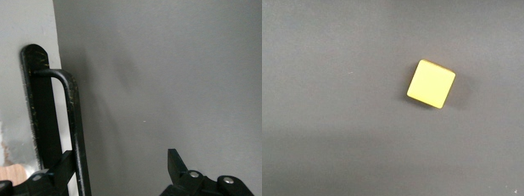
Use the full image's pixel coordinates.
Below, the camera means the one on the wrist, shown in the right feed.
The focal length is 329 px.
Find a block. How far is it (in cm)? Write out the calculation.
Location: (430, 85)
Edges: (423, 104), (439, 65)
Apparent size = sqrt((439 - 423)^2 + (104 - 65)^2) = 42 px
True size: about 5.4 cm
Depth = focal length * true size / apparent size = 329 * 5.4 / 42 = 42.3 cm
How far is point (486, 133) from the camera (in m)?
0.494
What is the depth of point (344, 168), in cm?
51.3
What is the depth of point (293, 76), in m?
0.487
